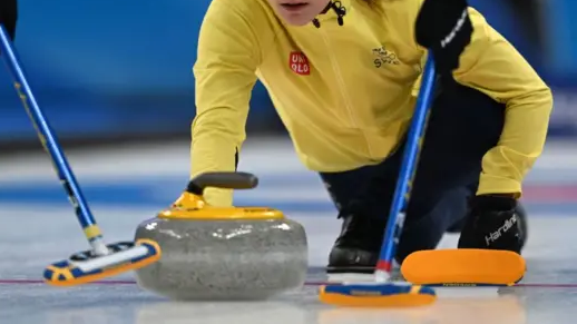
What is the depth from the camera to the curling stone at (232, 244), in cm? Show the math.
Opposite edges: (135, 238), (307, 238)
True size parallel to the image plane ≈ 23.4 cm
Apparent size = 307 − 135 = 172 px
Focal length ≈ 7010 px
Distance = focal length × true size ÷ apparent size = 7010 × 23.4 ÷ 172 = 953.7 cm
